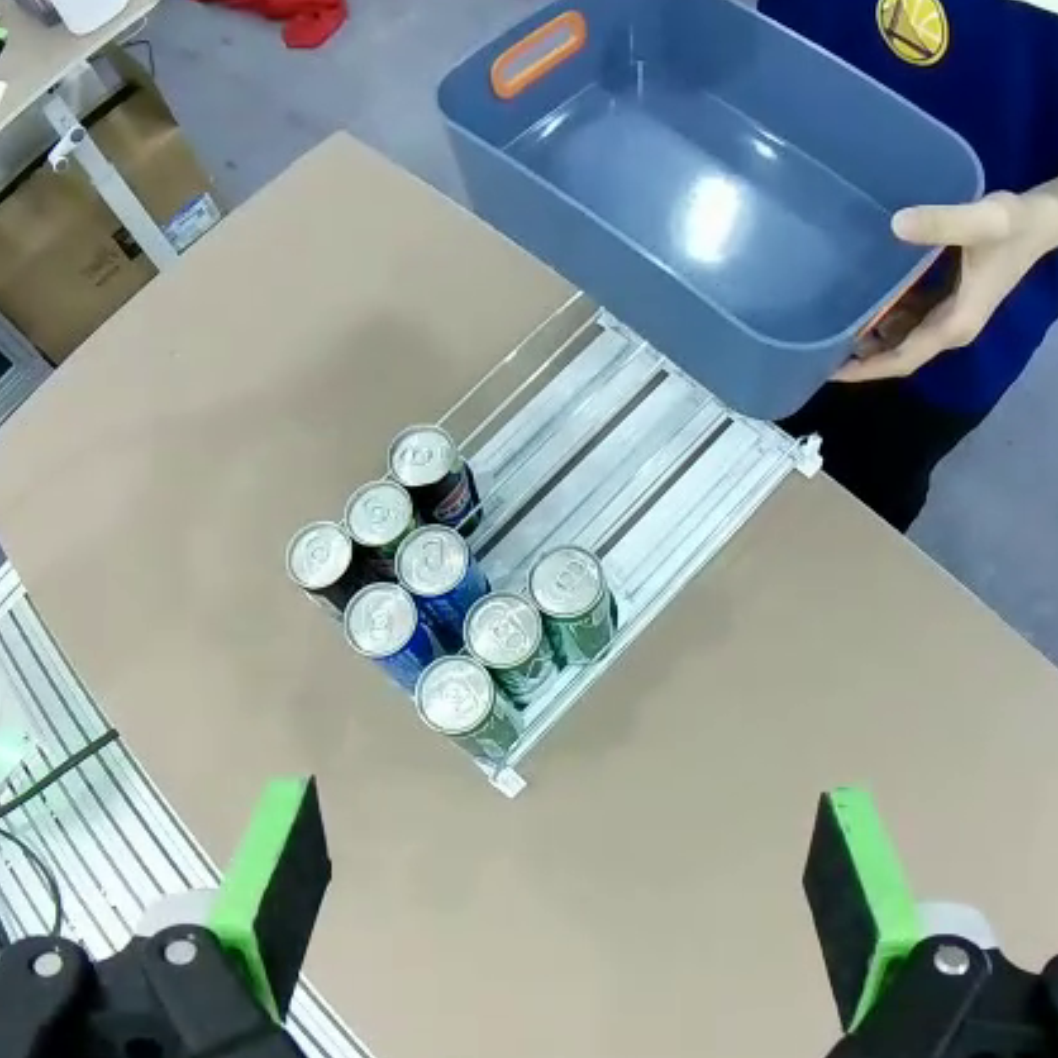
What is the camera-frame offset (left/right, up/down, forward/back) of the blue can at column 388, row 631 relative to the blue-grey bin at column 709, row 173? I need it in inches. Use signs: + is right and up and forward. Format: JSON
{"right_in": -8.5, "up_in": -12.2, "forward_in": 0.9}
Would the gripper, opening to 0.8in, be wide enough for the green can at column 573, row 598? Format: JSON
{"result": false}
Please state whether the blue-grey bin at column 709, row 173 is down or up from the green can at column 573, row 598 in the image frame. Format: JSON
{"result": "up"}
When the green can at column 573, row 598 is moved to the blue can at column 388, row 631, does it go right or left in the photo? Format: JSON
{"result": "left"}
